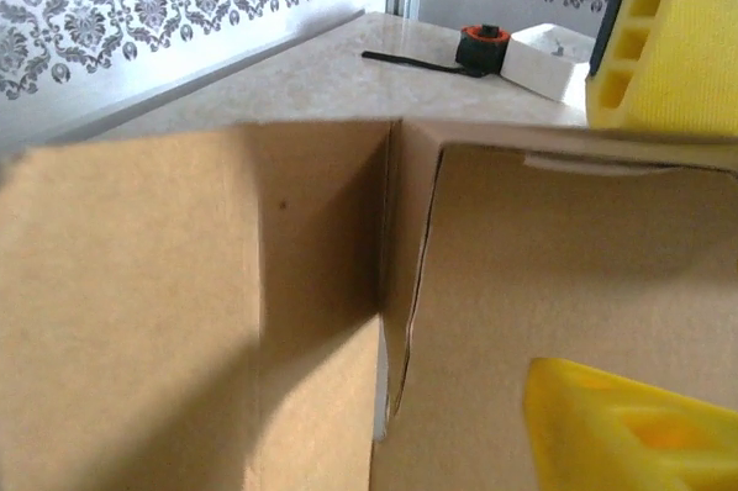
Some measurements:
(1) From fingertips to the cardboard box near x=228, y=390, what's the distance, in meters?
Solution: 0.031 meters
